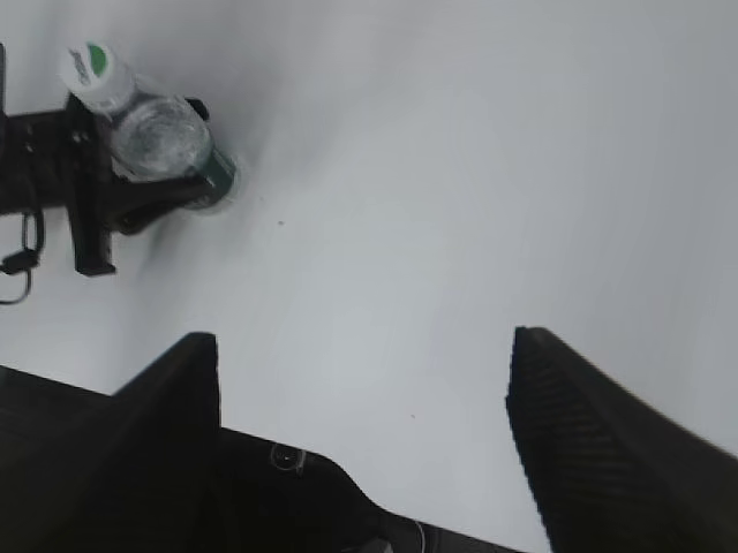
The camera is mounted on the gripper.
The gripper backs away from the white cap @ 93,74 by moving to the right.
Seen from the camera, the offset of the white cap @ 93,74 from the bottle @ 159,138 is 15 millimetres to the left, 24 millimetres up and 54 millimetres back.
